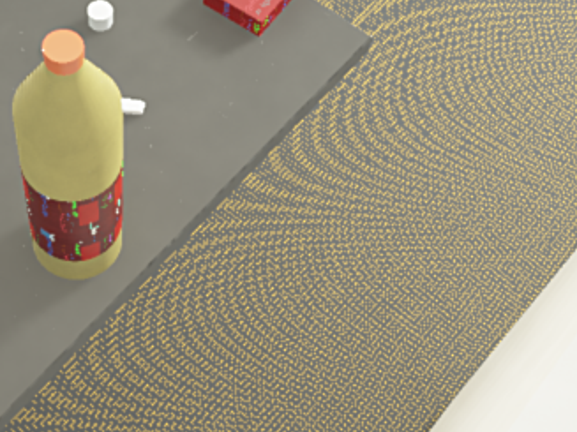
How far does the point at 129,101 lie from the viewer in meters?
1.119

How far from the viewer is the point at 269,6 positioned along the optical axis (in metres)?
1.182

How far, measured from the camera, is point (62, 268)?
3.299 feet

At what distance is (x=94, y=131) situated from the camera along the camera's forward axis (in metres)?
0.822

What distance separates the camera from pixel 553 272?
1.847 metres

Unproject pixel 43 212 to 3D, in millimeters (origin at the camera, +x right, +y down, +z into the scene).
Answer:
(-213, -3, 918)

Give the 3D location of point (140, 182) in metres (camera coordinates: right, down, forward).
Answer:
(-0.151, -0.034, 1.085)

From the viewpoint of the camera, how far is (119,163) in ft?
2.939

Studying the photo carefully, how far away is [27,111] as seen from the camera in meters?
0.815

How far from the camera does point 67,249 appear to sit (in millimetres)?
968
